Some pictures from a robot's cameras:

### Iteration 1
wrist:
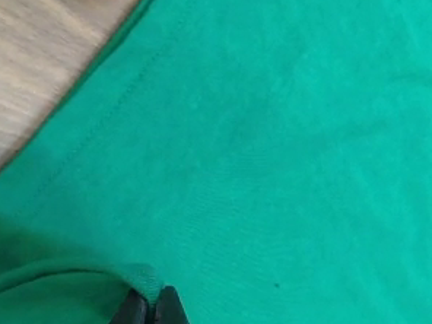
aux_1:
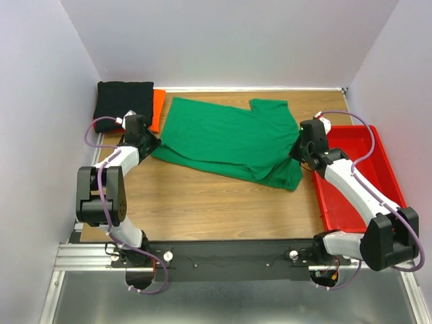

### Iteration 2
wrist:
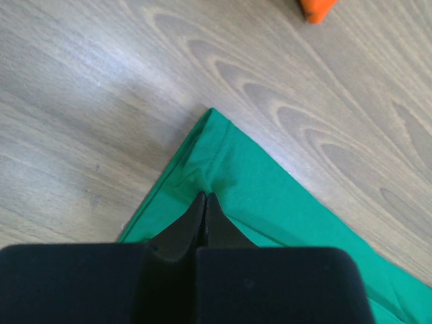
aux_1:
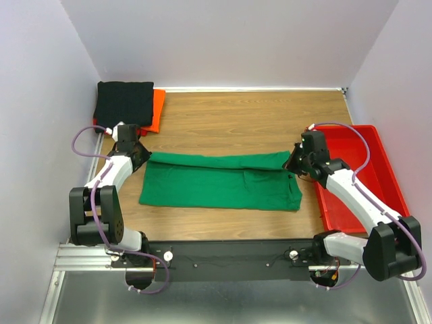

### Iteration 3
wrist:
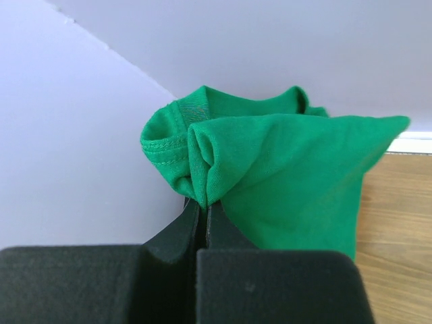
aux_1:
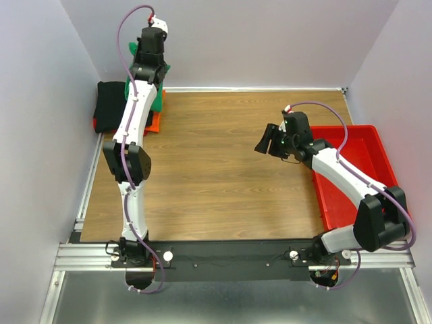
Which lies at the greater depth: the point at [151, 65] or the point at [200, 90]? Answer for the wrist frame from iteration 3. The point at [151, 65].
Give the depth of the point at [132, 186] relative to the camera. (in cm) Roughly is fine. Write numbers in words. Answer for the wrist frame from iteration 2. Nineteen centimetres.
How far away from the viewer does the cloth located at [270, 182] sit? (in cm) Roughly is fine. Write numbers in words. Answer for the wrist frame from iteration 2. Twenty-two centimetres.
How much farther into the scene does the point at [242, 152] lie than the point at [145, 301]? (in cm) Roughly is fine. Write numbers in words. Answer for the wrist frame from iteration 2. Seventeen centimetres.
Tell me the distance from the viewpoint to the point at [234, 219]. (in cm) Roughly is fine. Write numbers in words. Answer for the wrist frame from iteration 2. Twenty-two centimetres.
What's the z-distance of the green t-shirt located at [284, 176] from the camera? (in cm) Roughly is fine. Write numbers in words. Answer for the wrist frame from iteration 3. Sixteen centimetres.
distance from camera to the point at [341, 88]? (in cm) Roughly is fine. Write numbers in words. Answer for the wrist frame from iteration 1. Twenty-seven centimetres.
